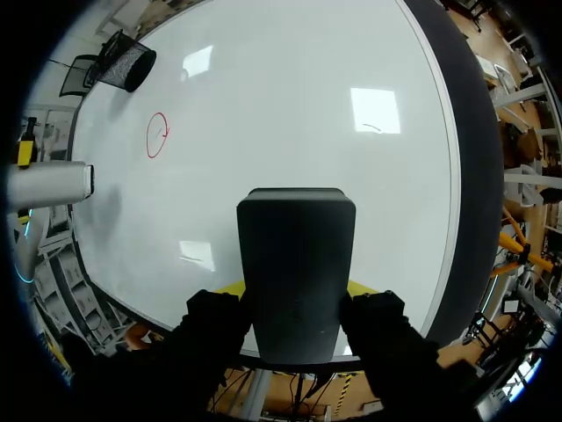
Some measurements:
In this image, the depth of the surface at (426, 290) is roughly 16.1 cm.
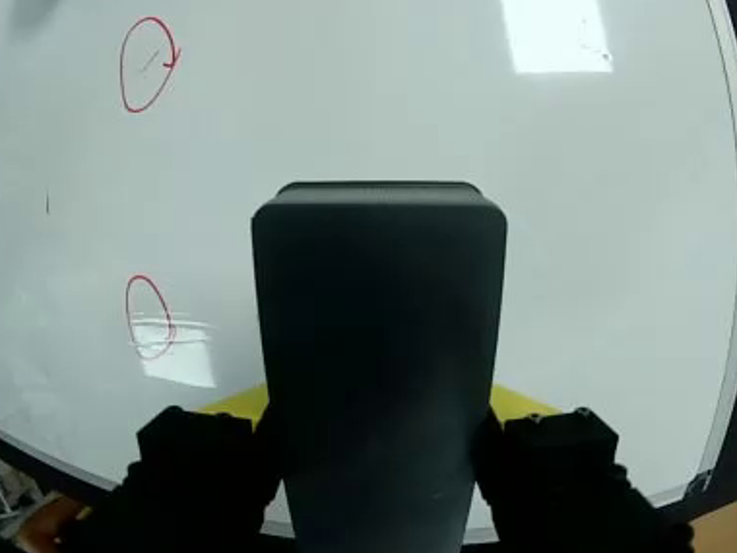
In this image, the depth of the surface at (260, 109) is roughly 18.6 cm.
